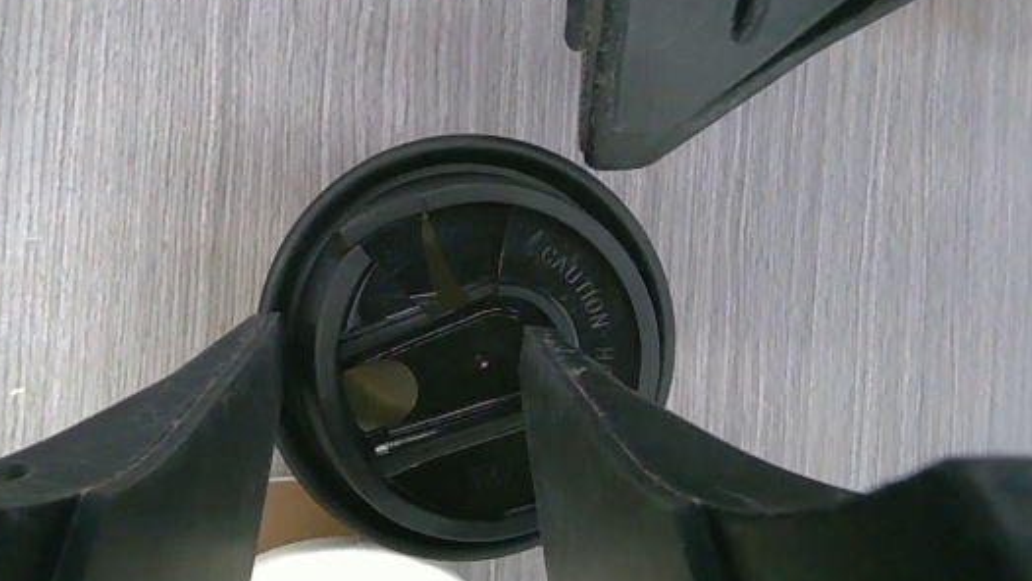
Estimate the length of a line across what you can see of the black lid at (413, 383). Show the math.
True size ≈ 8.6 cm
Endpoints: (314, 495), (596, 179)
Size in the image = √((596 − 314)² + (495 − 179)²) = 424 px
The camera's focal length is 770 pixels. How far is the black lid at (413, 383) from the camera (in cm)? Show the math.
Distance = focal length × true size ÷ size in the image = 770 × 8.6 ÷ 424 = 15.6 cm
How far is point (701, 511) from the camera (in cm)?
6.1
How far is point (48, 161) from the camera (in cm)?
22.8
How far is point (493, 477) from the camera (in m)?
0.156
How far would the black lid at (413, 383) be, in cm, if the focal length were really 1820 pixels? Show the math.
Distance = focal length × true size ÷ size in the image = 1820 × 8.6 ÷ 424 = 36.9 cm
